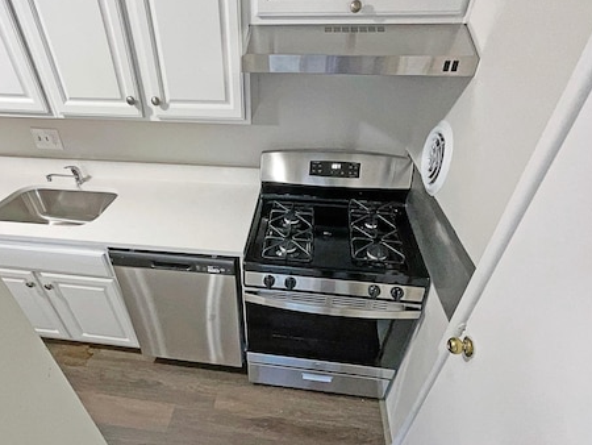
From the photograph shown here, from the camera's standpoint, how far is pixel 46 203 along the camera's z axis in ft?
6.04

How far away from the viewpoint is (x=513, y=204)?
31.6 inches

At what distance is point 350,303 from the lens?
4.52ft

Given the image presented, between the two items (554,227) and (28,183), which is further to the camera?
(28,183)

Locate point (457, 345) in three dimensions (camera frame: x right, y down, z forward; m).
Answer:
(0.40, 0.32, 0.95)

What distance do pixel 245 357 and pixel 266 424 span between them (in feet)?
1.04

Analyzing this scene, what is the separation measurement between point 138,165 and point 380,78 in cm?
124

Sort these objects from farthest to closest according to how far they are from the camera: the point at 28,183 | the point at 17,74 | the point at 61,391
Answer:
the point at 28,183 → the point at 17,74 → the point at 61,391

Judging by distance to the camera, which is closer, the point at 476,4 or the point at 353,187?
the point at 476,4

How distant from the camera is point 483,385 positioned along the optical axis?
872mm

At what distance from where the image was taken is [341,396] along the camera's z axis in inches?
70.2

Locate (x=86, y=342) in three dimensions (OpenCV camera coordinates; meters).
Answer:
(-1.18, 0.68, 1.89)

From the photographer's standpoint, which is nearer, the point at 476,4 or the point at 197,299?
the point at 476,4

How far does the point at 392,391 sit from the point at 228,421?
30.6 inches

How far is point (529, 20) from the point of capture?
915 mm

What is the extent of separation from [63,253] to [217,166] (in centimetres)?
82

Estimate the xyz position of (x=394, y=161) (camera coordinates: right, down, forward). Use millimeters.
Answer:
(433, -270, 1718)

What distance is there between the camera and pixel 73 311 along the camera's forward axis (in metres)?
1.64

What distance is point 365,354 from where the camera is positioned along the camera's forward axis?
5.25ft

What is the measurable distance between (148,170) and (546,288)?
172 centimetres

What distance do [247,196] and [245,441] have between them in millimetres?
1128

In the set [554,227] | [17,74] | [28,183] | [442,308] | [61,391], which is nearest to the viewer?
[61,391]

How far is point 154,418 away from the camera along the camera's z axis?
5.33 feet
